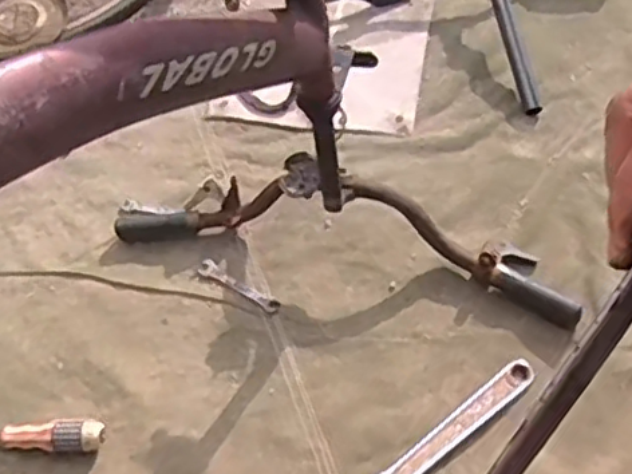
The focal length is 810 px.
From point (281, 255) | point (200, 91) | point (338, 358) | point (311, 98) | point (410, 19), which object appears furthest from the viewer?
point (410, 19)

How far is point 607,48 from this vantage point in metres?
1.17

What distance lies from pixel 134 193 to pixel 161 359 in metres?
0.26

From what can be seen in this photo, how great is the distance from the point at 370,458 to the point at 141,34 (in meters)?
0.52

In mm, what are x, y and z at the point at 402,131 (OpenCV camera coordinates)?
(118, -144, 1102)

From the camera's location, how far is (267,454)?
0.84 m

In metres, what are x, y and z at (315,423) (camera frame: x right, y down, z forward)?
(-0.001, 0.199, 0.858)

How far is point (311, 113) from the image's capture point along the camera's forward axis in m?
0.79

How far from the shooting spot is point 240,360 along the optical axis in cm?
91.0

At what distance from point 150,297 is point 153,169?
21.1cm

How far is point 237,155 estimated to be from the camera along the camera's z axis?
3.648 feet

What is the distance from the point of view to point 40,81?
1.327 ft

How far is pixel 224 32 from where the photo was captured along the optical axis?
1.837ft

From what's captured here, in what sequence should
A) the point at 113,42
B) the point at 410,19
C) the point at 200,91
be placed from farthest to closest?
1. the point at 410,19
2. the point at 200,91
3. the point at 113,42

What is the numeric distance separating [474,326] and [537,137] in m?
0.29

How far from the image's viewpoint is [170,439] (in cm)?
86.3

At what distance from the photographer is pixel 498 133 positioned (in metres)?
1.07

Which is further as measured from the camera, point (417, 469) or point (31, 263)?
point (31, 263)

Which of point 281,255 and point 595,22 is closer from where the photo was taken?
point 281,255

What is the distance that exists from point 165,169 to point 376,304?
359 mm

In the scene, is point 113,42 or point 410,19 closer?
point 113,42

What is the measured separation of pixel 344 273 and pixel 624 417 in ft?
1.14

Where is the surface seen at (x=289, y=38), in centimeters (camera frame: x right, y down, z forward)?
(-2.1, -15.8, 64.2)
